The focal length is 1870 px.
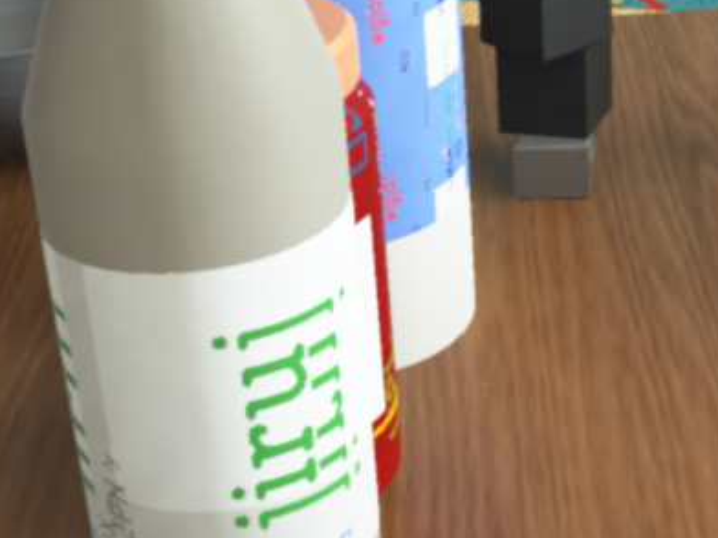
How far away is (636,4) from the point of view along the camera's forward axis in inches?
45.58

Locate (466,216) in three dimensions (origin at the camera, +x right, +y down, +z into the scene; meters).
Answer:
(0.031, -0.015, 0.540)

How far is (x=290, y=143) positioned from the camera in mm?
332

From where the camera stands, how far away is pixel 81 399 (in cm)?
36.0

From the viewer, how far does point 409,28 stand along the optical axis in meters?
0.493

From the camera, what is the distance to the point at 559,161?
61.9cm

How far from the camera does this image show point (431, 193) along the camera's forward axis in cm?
51.8

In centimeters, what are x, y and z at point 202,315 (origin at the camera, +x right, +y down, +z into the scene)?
(-2.8, 0.8, 33.8)

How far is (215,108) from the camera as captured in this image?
1.063 feet

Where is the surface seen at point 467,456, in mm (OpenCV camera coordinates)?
(28, 49, 487)

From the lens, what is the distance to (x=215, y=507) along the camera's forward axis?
1.168 feet

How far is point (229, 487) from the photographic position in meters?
0.354
